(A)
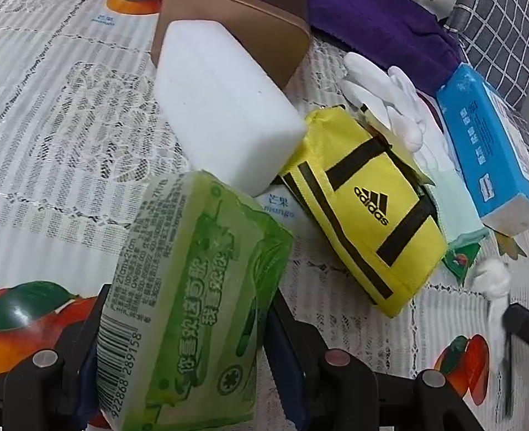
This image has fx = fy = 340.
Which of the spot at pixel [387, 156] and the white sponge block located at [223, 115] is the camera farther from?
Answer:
the spot at pixel [387, 156]
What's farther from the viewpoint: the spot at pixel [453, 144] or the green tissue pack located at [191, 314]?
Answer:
the spot at pixel [453, 144]
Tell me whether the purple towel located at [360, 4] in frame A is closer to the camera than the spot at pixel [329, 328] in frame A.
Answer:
no
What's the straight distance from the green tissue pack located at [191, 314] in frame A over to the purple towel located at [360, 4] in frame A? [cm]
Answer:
45.1 cm
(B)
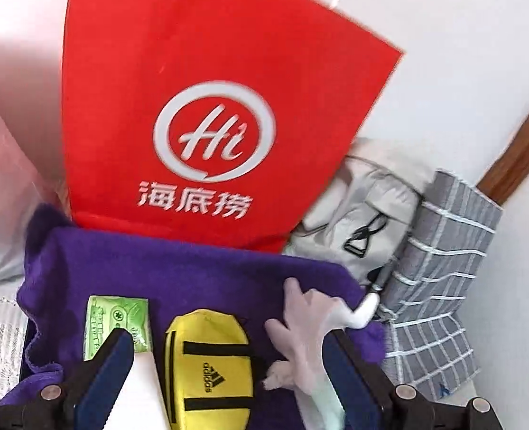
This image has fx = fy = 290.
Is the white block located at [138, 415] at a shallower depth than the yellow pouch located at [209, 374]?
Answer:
yes
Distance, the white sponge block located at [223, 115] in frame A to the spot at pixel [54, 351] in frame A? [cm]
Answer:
10.5 cm
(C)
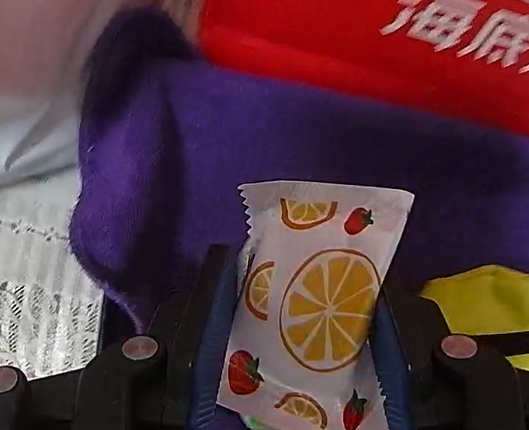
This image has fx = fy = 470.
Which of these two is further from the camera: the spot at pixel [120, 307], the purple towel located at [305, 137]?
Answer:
the purple towel located at [305, 137]
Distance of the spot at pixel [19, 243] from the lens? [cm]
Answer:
17.6 cm
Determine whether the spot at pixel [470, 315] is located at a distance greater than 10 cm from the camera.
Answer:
yes
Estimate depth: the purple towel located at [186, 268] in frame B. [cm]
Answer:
27.8 cm
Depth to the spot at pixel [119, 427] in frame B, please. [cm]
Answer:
13.7 cm
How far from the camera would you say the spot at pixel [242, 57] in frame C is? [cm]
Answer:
18.4 cm
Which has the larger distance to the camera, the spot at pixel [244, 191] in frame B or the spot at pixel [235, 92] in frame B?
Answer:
the spot at pixel [244, 191] in frame B
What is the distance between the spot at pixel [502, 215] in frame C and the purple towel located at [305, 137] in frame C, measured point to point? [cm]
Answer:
12.2 cm
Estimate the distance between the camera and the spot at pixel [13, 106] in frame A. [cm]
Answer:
13.3 cm
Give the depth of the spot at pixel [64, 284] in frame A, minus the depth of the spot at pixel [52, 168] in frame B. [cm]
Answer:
-16.0 cm
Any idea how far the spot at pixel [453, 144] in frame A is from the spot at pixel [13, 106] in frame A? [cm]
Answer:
37.1 cm
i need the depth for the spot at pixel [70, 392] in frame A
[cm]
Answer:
6.0 cm
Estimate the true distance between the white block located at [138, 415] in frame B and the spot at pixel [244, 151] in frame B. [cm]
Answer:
20.4 cm
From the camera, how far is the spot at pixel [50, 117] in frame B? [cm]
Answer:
24.4 cm
